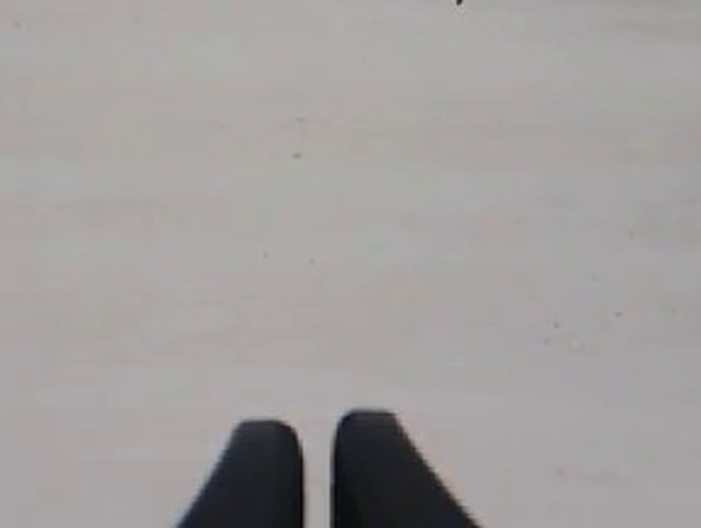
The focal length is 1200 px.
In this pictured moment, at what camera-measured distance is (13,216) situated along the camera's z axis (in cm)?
50.0

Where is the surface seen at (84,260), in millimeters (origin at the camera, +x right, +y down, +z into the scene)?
(-107, -1, 478)

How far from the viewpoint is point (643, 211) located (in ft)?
1.77

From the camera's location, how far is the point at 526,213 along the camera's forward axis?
53.2 cm

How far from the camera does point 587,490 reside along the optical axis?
401 mm

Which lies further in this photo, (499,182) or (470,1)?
(470,1)

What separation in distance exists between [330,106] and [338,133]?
0.03 meters

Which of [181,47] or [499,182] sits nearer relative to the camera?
[499,182]

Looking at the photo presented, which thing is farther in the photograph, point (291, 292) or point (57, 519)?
point (291, 292)

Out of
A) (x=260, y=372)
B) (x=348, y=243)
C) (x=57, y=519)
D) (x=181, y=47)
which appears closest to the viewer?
(x=57, y=519)

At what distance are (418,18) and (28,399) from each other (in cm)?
36.7

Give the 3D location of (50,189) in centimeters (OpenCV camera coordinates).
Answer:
(-13.2, -3.3, 51.9)

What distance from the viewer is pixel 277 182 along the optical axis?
1.762 feet

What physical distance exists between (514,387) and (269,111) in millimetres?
217

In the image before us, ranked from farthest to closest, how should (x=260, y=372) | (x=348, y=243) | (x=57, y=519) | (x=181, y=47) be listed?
1. (x=181, y=47)
2. (x=348, y=243)
3. (x=260, y=372)
4. (x=57, y=519)

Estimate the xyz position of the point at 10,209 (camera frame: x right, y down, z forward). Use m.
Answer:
(-0.145, -0.023, 0.504)

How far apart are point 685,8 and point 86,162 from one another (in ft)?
1.25

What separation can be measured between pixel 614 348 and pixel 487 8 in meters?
0.31

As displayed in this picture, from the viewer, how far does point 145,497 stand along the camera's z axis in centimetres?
38.0

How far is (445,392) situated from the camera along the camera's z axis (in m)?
0.43

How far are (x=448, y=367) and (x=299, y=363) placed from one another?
0.05 metres

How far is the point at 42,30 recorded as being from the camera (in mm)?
646

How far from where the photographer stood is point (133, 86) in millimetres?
601
